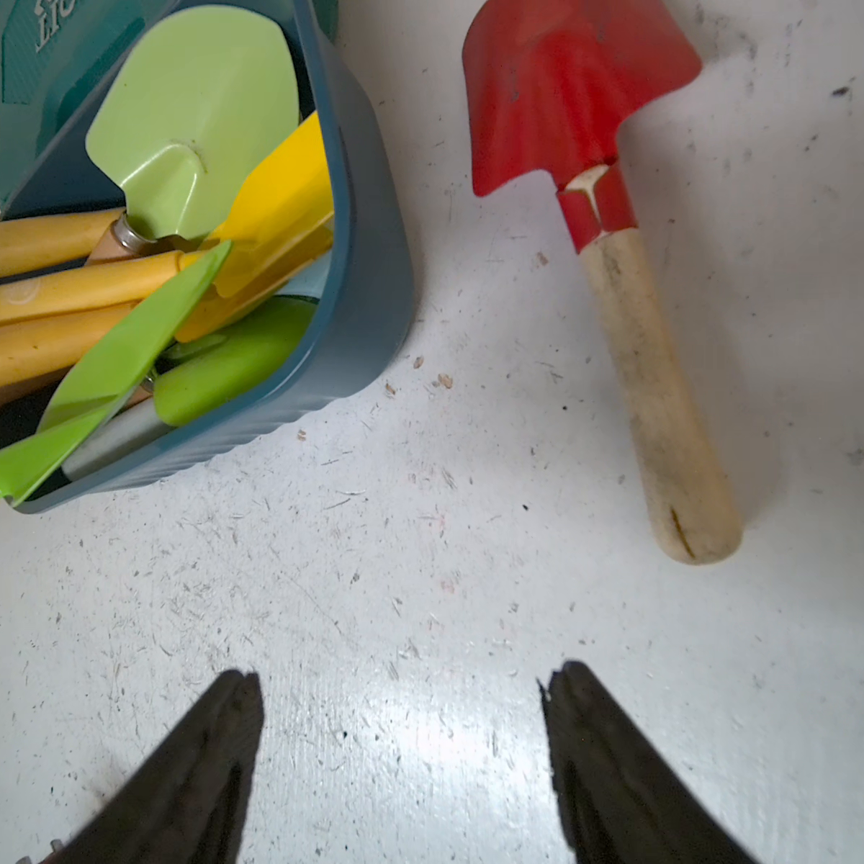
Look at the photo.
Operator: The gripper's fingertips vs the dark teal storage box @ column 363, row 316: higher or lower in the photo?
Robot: lower
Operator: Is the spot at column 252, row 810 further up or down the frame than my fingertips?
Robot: down
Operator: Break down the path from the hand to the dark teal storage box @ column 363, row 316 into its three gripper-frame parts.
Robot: 1.1cm to the left; 4.5cm up; 9.6cm forward
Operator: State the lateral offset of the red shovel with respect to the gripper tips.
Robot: 5.4cm to the right
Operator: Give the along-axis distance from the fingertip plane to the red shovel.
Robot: approx. 11.8cm
